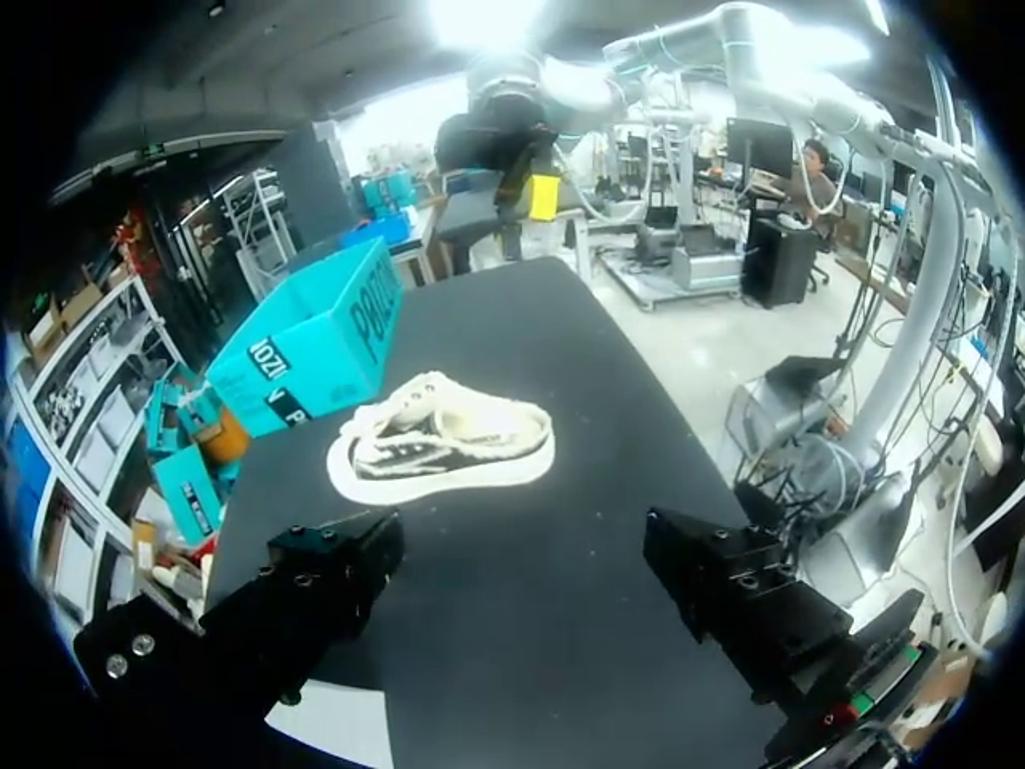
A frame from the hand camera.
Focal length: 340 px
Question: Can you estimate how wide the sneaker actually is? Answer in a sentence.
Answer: To fit around the sneaker, the fingers should spread 12.1 centimeters.

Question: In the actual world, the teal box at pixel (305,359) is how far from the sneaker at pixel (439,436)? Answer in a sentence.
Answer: A straight line from the teal box at pixel (305,359) to the sneaker at pixel (439,436) would be 26.7 centimeters long.

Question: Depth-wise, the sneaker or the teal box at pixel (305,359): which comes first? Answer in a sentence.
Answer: Of the two, the sneaker and the teal box at pixel (305,359), the one nearest the camera is the sneaker.

